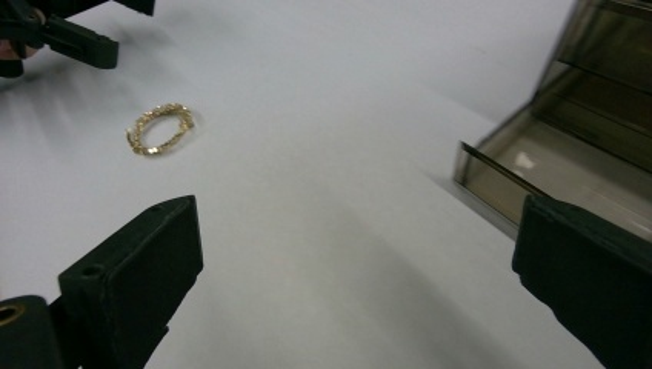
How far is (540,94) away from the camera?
0.587ft

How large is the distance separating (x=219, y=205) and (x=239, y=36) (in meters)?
0.18

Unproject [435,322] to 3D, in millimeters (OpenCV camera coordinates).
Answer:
(46, 58, 139)

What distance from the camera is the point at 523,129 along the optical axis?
0.19 meters

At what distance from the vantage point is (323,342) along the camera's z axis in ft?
0.46

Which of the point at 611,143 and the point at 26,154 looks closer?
the point at 611,143

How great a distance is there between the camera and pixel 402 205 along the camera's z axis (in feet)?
0.57

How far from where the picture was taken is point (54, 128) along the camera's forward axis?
26.0 centimetres

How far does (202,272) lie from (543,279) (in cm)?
14.6

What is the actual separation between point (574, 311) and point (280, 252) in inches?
4.85

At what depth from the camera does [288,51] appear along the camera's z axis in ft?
0.89

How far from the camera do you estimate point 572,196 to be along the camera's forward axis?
16.1 centimetres

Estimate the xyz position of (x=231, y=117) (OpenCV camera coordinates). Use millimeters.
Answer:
(-66, -47, 235)

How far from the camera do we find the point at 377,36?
0.873 ft

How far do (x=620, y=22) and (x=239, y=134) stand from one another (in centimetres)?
20.1

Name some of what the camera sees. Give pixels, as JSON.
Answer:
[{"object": "bracelet", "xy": [160, 129]}]

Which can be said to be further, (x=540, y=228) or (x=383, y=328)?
(x=383, y=328)

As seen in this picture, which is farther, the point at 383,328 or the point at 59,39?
the point at 59,39
